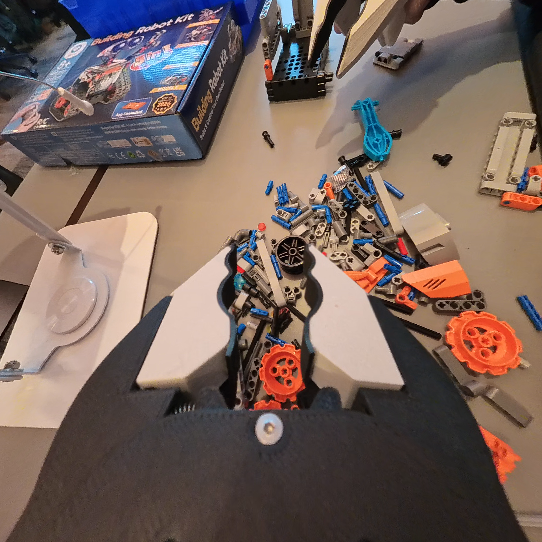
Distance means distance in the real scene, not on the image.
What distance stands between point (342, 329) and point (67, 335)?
0.284 m

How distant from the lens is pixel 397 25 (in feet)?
0.635

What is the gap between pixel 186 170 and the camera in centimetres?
29.6

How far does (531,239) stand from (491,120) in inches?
5.06

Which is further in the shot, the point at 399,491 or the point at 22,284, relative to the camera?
the point at 22,284

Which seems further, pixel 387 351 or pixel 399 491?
pixel 387 351

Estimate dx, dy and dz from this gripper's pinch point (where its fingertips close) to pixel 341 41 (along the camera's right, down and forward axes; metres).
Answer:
(0.098, -0.303, 0.164)

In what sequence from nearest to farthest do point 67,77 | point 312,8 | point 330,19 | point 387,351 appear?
point 387,351 → point 330,19 → point 312,8 → point 67,77

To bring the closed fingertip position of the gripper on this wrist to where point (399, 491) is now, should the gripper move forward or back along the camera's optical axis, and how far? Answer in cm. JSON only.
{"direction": "back", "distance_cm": 11.1}

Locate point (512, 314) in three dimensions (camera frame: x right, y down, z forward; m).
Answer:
(0.170, 0.030, 0.160)

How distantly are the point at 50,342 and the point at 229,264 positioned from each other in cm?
25.2

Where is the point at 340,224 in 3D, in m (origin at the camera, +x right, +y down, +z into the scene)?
(0.062, -0.041, 0.204)

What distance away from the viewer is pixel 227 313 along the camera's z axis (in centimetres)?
8.4

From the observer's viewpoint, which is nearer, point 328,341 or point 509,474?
point 328,341

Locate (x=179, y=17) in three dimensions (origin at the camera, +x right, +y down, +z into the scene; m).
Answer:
(-0.133, -0.370, 0.331)

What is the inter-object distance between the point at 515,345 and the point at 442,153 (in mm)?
177

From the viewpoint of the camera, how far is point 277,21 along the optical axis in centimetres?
28.9

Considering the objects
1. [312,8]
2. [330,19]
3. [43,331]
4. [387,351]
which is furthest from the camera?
[312,8]

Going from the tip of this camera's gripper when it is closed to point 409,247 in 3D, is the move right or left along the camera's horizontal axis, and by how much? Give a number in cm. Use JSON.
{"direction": "right", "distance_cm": 11.8}

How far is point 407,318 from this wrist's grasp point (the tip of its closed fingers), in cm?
11.9

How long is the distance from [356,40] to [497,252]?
197mm

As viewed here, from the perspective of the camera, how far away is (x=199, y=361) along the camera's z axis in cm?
6.7

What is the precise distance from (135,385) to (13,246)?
423 millimetres

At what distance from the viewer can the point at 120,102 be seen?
0.908 feet

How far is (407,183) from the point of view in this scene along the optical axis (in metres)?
0.215

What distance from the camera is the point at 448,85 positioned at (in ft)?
0.805

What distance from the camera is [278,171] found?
0.259 meters
